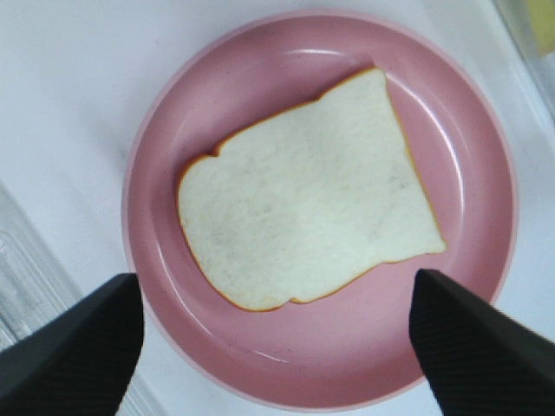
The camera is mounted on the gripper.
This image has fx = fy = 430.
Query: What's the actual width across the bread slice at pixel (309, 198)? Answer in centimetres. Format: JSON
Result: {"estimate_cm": 12}
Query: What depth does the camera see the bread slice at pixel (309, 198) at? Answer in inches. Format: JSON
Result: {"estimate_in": 9}
